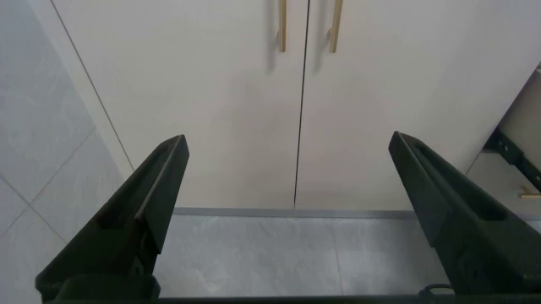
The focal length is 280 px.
When the point at (377, 172) and the point at (21, 49) are compared by distance to the camera, the closer is the point at (21, 49).
Taking depth into account, the cupboard doors at (210, 100) and the point at (281, 81) are 144 mm apart.
In camera coordinates, the cupboard doors at (210, 100) has a depth of 539 mm.
The 3D distance between the point at (435, 105) and the point at (66, 73) comes to 705 mm.
From where the picture was taken, the point at (435, 105) is about 529 mm away.
Seen from the camera, the point at (354, 109) lies at a depth of 543 mm.
The point at (66, 73) is at a depth of 510 mm.
Measured from the camera, the point at (281, 81) is 505 mm away.
